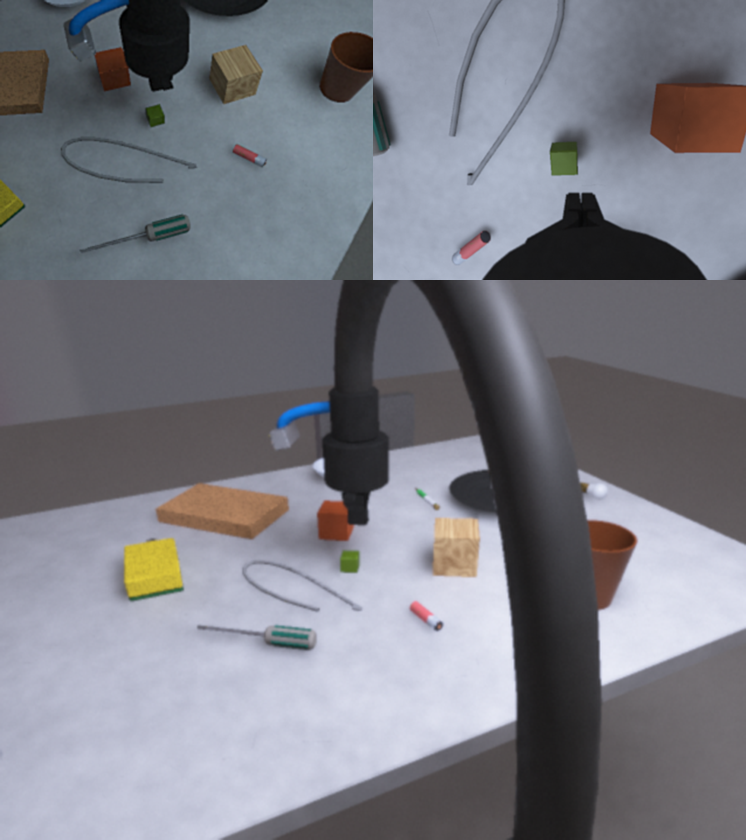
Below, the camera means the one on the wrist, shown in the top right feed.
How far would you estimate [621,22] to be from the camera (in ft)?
0.484

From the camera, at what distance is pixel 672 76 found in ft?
0.520

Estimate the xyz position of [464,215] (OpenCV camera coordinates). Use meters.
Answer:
(-0.105, 0.084, 0.219)

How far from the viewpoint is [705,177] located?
0.615 ft

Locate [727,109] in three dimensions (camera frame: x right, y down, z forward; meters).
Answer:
(0.111, -0.020, 0.121)

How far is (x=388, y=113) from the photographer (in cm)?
18.4

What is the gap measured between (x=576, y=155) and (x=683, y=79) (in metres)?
0.113

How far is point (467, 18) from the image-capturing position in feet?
0.504

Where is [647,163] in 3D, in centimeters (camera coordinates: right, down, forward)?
(8.7, 2.3, 18.6)

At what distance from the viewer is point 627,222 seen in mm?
211

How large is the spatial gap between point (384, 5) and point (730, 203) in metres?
0.365

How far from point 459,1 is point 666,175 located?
0.786ft

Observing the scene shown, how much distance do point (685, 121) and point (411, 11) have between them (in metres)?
0.224

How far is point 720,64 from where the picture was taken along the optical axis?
153mm

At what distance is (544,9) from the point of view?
14.8 centimetres

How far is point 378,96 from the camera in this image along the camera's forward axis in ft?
0.589
